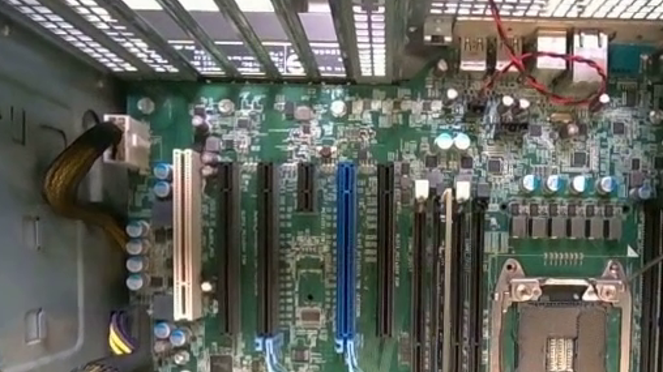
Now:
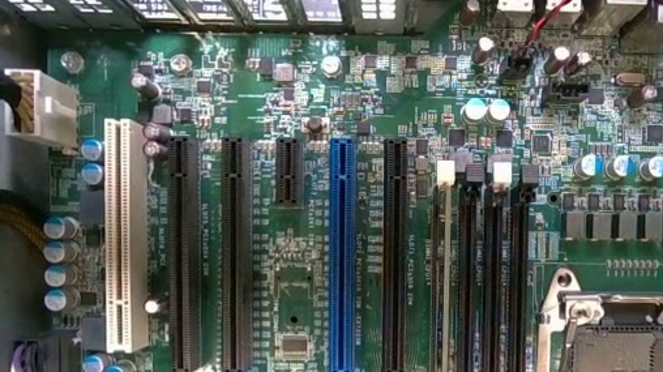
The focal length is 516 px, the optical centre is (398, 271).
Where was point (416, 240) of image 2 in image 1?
[402, 238]
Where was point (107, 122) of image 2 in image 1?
[175, 151]
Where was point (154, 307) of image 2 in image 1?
[208, 287]
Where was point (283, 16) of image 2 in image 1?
[302, 70]
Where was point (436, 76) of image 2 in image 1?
[416, 115]
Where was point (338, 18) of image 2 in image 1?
[343, 73]
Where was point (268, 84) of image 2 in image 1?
[290, 121]
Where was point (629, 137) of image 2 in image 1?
[561, 161]
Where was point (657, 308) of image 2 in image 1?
[581, 289]
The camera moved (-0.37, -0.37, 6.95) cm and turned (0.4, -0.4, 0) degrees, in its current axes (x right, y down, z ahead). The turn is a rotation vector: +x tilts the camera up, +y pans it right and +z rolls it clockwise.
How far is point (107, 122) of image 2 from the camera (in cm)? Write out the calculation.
In image 1: (175, 151)
Lens distortion: small
With the camera's turn undone = (175, 151) rotated by (-0.4, 0.4, 0) degrees = (180, 155)
Parallax in x = 180 − 107 = 73 px
Pixels from centre = 180 − 398 = -218 px
Depth = (focal length × move right − pixels from centre × move ahead) / parallax = (516 × (-0.37) − (-218) × 6.95) / 73 = (-190.92 − (-1515.1)) / 73 = 1324.18 / 73 = 18.1 cm
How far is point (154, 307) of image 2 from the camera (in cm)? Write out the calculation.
In image 1: (208, 287)
Lens distortion: small
With the camera's turn undone = (208, 287) rotated by (-0.4, 0.4, 0) degrees = (212, 291)
Parallax in x = 212 − 154 = 58 px
Pixels from centre = 212 − 398 = -186 px
Depth = (focal length × move right − pixels from centre × move ahead) / parallax = (516 × (-0.37) − (-186) × 6.95) / 58 = (-190.92 − (-1292.7)) / 58 = 1101.78 / 58 = 19.0 cm
